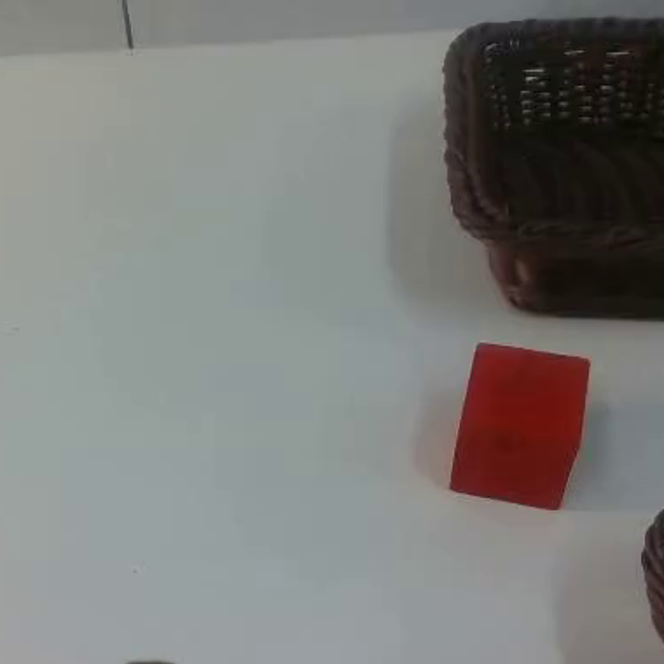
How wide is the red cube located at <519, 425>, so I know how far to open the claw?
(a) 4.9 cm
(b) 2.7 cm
(a) 4.9 cm
